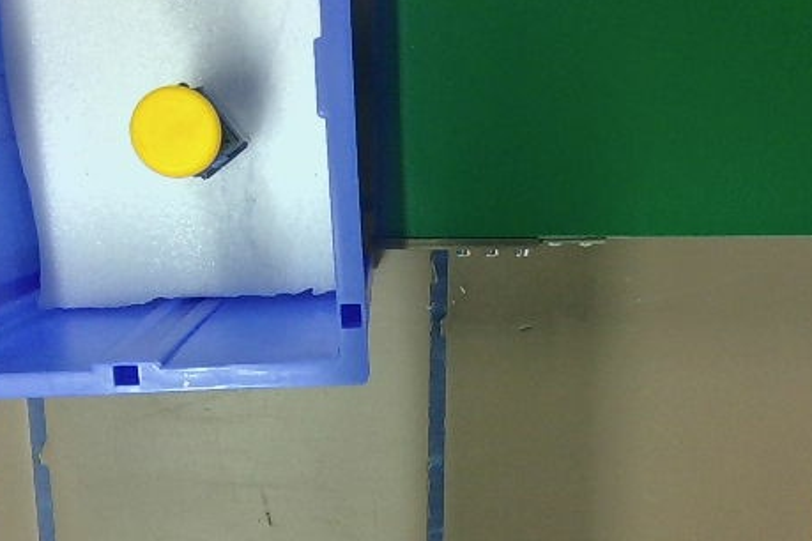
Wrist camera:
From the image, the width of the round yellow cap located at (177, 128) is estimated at 3.9 centimetres.
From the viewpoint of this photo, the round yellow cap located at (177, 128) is 34.6 centimetres away.
